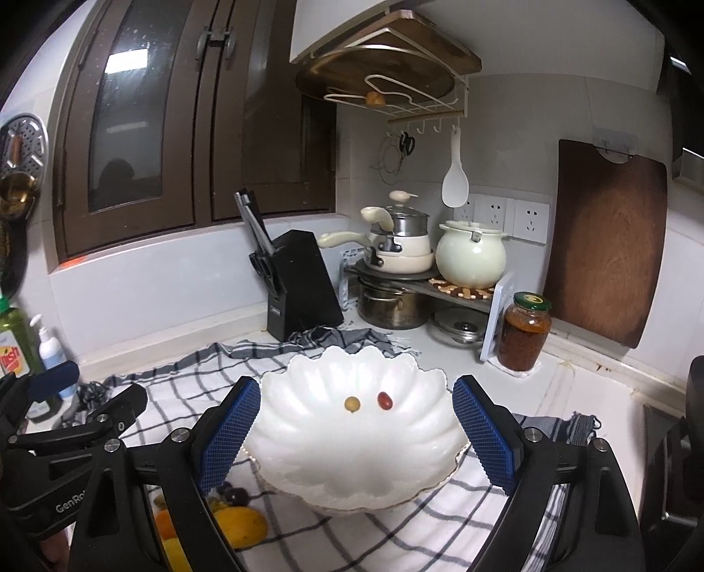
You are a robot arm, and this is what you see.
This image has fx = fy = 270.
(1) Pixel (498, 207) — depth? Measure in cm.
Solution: 55.8
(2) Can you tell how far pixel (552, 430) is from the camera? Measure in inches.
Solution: 12.1
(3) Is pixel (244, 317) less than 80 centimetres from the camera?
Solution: yes
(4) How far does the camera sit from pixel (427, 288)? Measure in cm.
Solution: 55.3
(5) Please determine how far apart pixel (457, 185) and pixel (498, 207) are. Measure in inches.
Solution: 5.1
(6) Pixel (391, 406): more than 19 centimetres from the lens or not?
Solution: yes
